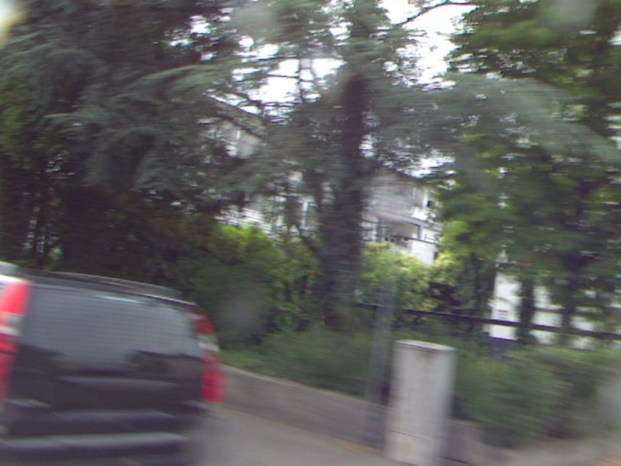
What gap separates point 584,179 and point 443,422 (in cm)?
518

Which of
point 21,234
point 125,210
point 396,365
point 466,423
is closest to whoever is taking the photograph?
point 466,423

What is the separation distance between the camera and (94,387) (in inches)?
180

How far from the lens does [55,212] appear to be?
1256 cm

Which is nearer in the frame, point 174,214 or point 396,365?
point 396,365

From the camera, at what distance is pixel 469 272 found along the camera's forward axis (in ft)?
76.5

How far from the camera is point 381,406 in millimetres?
7148

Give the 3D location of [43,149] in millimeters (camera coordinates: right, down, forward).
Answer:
(-3526, -1043, 11170)

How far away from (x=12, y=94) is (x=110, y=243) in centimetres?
286

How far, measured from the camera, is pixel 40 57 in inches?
339

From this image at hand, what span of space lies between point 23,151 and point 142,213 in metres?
2.57

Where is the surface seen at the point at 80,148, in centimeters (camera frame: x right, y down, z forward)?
(-306, -107, 1117)

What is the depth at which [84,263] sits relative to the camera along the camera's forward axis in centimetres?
1326

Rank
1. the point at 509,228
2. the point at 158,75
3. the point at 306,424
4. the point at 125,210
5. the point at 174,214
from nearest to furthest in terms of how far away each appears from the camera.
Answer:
the point at 158,75
the point at 306,424
the point at 509,228
the point at 125,210
the point at 174,214

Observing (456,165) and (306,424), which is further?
(306,424)

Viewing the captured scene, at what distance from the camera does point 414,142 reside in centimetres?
610

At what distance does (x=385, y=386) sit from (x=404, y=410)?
0.74m

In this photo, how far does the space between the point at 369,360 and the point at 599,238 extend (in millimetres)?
3731

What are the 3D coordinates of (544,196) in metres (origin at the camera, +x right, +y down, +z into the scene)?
(2.93, -0.48, 8.92)

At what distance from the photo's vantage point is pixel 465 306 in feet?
75.6

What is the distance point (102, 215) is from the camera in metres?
13.5

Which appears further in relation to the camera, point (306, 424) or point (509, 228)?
point (509, 228)

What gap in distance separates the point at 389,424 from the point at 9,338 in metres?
3.74
